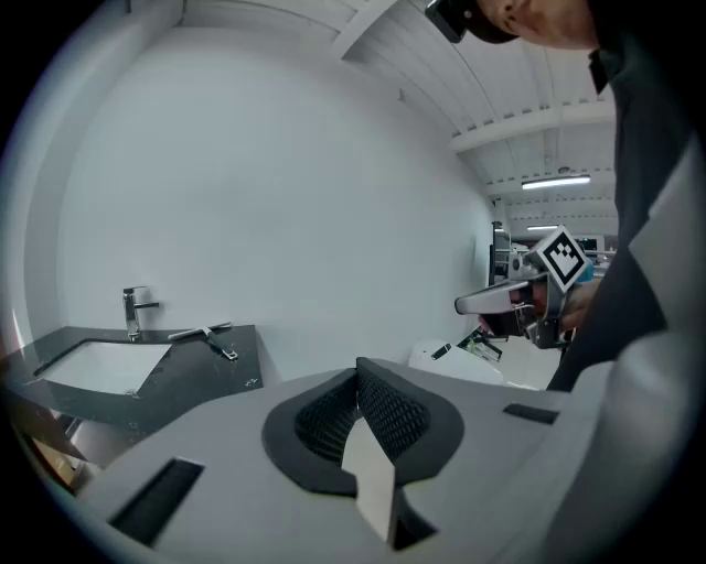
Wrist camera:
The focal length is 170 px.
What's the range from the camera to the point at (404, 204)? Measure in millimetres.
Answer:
1040
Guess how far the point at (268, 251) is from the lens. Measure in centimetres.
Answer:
63.9
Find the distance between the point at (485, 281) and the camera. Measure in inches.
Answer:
83.7
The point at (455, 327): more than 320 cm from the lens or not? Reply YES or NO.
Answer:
NO
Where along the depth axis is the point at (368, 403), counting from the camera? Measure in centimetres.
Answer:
9.0
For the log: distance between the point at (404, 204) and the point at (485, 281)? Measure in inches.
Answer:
80.3
